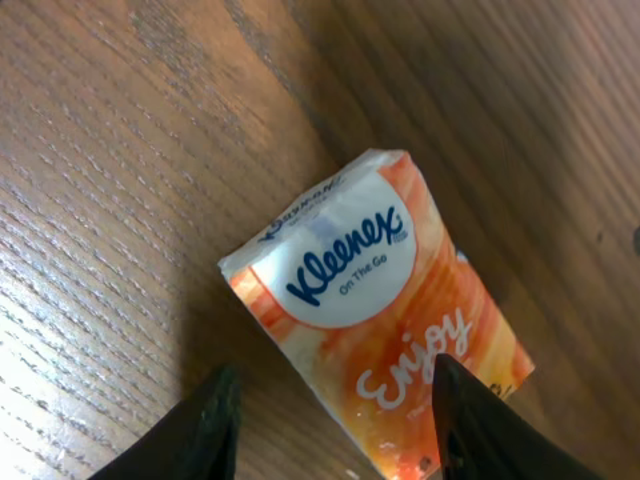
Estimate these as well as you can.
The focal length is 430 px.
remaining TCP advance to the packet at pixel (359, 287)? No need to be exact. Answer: 1 centimeter
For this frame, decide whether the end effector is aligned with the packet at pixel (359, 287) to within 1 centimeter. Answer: No
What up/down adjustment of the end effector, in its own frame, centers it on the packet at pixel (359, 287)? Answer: 2.1 cm up
